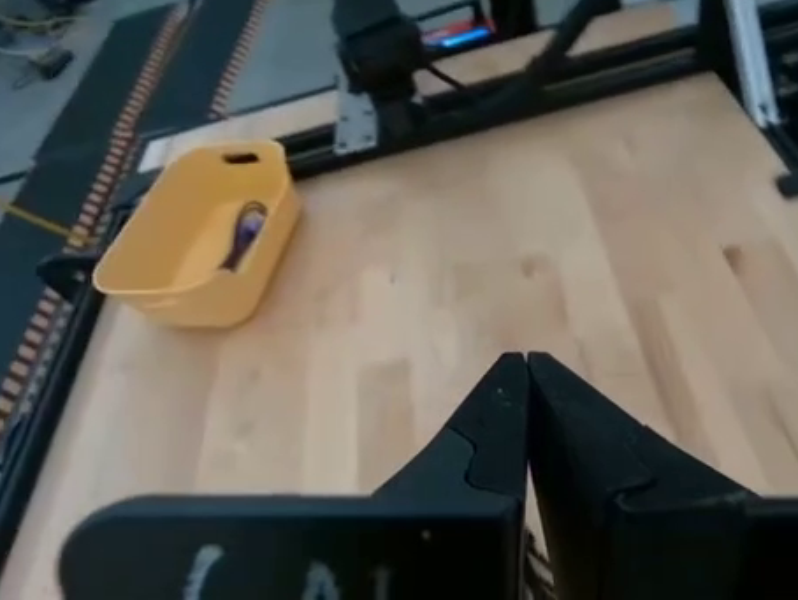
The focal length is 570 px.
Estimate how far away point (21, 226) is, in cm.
228.4
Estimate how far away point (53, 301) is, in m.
1.94
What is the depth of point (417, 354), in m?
0.48
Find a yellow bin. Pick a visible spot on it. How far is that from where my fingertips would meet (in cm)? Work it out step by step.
Where the fingertips would meet: pixel (526, 387), depth ≈ 11.0 cm
Yellow bin: pixel (197, 231), depth ≈ 64.3 cm
Ahead = object depth - fingertip depth = 64.3 - 11.0 = 53.3 cm
Right of the fingertips ≈ -32.3 cm
Down from the fingertips ≈ -8.4 cm
Distance = √(ahead² + right² + down²) = √(53.3² + (-32.3)² + (-8.4)²) = 62.9 cm
